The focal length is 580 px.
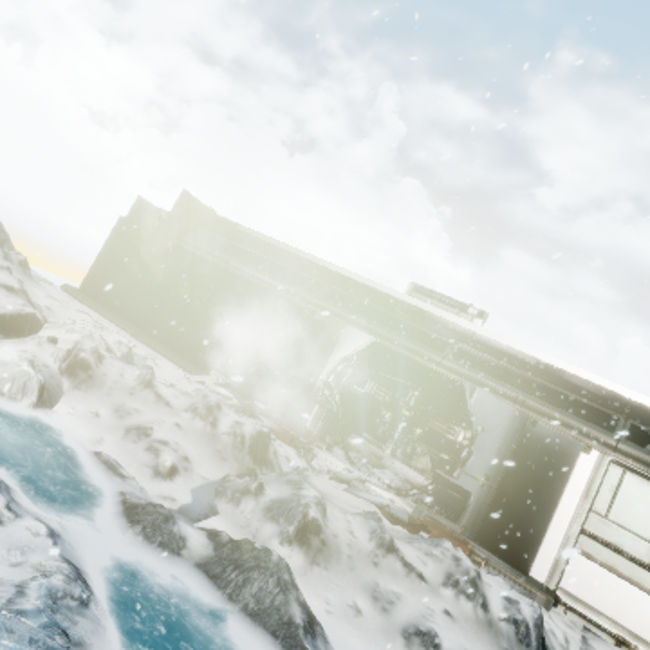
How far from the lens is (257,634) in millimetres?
6767

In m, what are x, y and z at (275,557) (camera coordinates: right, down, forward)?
(-0.68, 2.73, 7.48)

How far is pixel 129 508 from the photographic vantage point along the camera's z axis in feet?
24.7

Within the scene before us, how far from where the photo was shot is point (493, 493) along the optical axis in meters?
12.9

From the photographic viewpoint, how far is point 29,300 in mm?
12138

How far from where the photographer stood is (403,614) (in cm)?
859

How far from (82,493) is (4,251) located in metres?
9.86

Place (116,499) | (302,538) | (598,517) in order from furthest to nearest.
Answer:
1. (598,517)
2. (302,538)
3. (116,499)

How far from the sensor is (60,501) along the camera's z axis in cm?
732

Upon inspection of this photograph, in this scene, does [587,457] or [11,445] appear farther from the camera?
[587,457]

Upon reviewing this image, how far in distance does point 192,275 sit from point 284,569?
10.5 m

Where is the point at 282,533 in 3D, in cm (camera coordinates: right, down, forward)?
(-70, 291, 887)

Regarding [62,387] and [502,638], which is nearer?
[502,638]

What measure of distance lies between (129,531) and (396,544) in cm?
424

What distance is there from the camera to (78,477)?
8.12 m

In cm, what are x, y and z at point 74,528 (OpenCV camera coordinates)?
(-284, 225, 658)

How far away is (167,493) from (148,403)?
7.65 feet

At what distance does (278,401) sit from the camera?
48.9 feet

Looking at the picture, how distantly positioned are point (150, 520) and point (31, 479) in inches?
66.4

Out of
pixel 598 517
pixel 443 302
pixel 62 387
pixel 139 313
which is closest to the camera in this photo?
pixel 62 387

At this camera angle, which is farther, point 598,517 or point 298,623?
point 598,517

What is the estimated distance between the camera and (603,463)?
41.0 ft

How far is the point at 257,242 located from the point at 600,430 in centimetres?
1078
